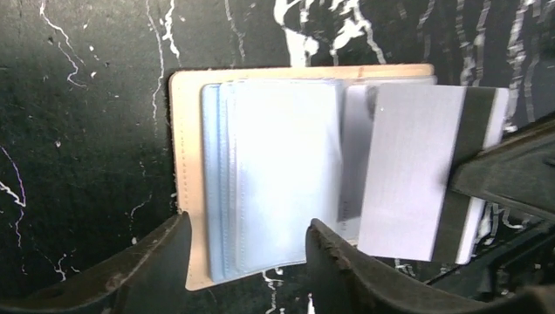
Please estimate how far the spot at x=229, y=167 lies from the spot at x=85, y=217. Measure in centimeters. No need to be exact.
The distance is about 6 cm.

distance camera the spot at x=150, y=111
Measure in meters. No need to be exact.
About 0.15 m from the camera.

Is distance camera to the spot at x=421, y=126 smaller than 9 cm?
No

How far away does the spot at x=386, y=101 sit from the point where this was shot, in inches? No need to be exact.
7 in.

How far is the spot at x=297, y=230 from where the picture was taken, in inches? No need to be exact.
8 in or so.

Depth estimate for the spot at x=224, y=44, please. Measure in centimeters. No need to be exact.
16 cm or so.

